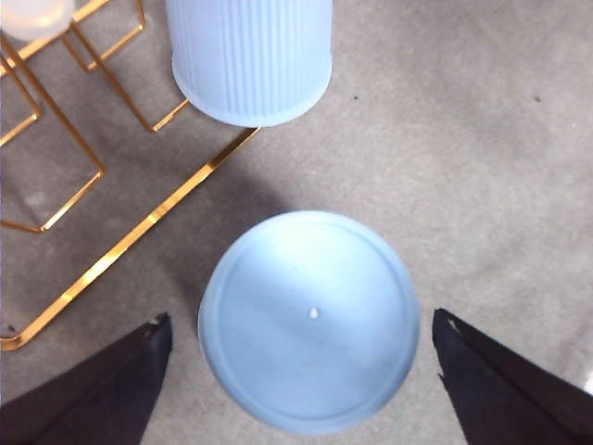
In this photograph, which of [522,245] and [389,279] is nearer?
[389,279]

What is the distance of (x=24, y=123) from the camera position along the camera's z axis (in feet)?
0.783

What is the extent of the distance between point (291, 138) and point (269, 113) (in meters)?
0.056

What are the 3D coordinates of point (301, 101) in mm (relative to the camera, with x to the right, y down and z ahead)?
(-1, -60, 209)

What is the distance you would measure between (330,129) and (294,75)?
7.7 cm

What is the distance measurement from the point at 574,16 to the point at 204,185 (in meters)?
0.301

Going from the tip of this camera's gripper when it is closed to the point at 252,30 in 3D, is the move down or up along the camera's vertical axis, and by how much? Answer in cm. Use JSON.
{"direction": "up", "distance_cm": 10.5}

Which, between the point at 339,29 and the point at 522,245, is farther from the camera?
the point at 339,29

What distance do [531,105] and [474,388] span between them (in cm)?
25.3

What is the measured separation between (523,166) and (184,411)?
25.0 centimetres

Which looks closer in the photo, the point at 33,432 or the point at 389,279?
the point at 33,432

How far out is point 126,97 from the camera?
0.248 m

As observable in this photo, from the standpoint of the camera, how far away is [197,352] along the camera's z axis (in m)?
0.221

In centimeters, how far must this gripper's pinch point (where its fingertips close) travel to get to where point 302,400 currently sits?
2.7

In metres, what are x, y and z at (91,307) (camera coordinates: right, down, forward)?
(-0.110, 0.044, 0.220)

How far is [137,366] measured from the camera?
10.1 cm

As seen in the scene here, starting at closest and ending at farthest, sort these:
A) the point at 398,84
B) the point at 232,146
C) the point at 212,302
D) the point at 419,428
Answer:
the point at 212,302 < the point at 419,428 < the point at 232,146 < the point at 398,84

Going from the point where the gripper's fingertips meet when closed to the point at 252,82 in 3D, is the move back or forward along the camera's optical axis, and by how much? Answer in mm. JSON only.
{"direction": "forward", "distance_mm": 64}

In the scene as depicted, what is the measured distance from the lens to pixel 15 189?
229mm

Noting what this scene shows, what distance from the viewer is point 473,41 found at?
0.970 ft

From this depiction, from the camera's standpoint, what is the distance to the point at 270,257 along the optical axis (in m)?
0.139

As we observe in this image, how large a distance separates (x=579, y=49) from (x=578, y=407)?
1.052ft

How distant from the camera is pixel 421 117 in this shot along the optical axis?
275mm

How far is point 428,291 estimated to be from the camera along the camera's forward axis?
0.246m

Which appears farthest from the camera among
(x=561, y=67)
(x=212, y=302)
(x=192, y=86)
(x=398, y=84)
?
(x=561, y=67)

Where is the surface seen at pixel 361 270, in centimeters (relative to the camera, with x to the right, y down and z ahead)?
(2.0, 1.6, 14.2)

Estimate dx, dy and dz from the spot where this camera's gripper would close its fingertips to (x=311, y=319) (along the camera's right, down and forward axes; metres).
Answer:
(0.002, 0.002, 0.014)
